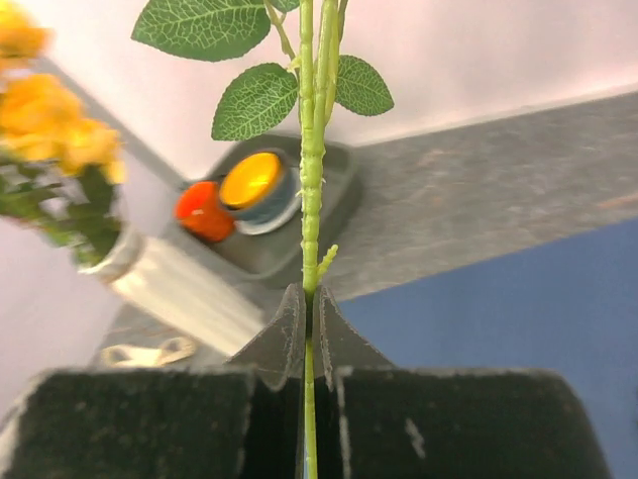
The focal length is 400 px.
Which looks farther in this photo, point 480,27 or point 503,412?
point 480,27

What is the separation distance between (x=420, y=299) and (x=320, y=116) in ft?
1.247

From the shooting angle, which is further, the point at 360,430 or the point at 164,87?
the point at 164,87

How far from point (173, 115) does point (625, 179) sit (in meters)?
0.767

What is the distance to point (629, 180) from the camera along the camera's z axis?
414 millimetres

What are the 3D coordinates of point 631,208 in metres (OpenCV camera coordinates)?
(0.317, -0.031, 0.397)

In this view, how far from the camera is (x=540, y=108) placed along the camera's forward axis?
530 millimetres

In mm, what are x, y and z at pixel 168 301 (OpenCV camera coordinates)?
(-174, 72, 453)

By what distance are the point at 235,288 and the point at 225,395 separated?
2.077 ft

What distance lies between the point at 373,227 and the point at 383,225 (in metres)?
0.016

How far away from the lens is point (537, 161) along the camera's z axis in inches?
19.17

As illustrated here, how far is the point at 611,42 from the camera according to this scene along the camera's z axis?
1.517 feet

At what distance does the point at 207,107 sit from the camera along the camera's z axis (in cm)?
76.5

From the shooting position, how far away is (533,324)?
0.384 meters

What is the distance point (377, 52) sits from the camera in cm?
56.2

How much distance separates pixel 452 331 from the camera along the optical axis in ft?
1.384

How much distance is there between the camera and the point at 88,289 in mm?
821

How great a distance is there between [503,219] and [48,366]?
842 millimetres

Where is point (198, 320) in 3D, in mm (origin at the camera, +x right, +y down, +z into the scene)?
(-149, 101, 487)

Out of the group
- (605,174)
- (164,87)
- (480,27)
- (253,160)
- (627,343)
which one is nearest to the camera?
(627,343)

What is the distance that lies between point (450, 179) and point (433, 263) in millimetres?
133

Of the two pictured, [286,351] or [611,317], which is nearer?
[286,351]

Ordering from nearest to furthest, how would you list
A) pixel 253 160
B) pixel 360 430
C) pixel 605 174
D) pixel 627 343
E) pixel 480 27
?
pixel 360 430, pixel 627 343, pixel 605 174, pixel 480 27, pixel 253 160
